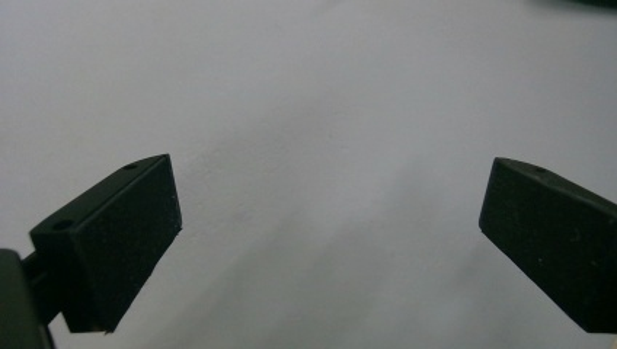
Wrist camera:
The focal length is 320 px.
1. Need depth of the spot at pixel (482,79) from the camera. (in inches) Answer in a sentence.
Along the camera's viewing axis, the spot at pixel (482,79) is 6.7 in out.
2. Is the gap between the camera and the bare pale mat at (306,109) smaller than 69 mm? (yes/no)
No.
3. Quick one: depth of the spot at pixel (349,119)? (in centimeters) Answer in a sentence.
Measured from the camera, the spot at pixel (349,119) is 16.4 cm away.
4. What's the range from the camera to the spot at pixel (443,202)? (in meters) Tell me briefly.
The spot at pixel (443,202) sits 0.140 m from the camera.
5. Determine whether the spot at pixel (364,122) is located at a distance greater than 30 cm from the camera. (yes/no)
No.
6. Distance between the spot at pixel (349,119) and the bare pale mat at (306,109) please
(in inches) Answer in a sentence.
The real-world distance between the spot at pixel (349,119) and the bare pale mat at (306,109) is approximately 0.9 in.
